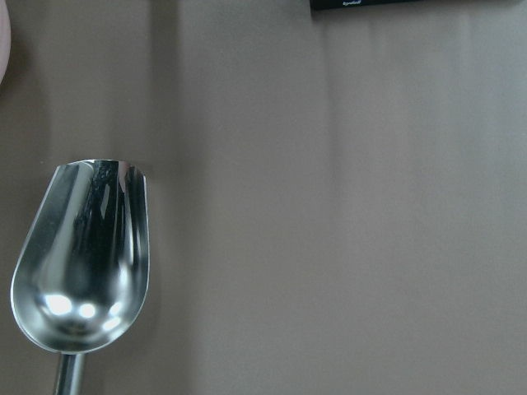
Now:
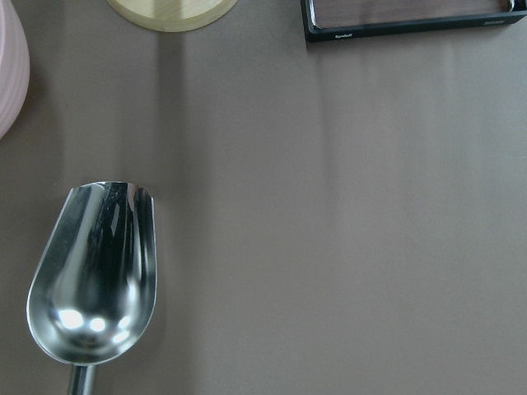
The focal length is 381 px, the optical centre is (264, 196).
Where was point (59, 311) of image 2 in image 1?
[46, 296]
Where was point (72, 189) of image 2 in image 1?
[59, 167]
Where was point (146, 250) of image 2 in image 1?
[139, 233]
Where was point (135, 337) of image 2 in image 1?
[127, 324]
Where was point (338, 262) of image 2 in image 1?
[342, 246]
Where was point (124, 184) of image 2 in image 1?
[115, 163]
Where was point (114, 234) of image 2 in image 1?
[103, 216]
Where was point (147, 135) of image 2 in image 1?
[140, 110]
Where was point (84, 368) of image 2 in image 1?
[72, 356]
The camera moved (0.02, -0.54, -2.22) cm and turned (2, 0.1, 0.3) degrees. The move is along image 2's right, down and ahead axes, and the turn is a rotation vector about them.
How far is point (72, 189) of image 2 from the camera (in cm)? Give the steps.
Same point in image 1: (59, 167)
Lens distortion: small
With the camera's turn undone = (59, 167) rotated by (-2, -0.1, -0.3) degrees = (58, 181)
Shift in x = 58 - 72 = -14 px
Pixels from centre = 58 - 264 = -206 px
Depth = (focal length × move right - pixels from centre × move ahead) / shift = (381 × 0.02 - (-206) × (-2.22)) / (-14) = (7.62 - 457.32) / (-14) = -449.7 / (-14) = 32.1 cm
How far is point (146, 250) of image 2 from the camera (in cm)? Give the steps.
Same point in image 1: (139, 233)
Lens distortion: small
With the camera's turn undone = (139, 233) rotated by (-2, -0.1, -0.3) degrees = (138, 247)
Shift in x = 138 - 146 = -8 px, too small to triangulate
Estimated depth ≈ 31.7 cm
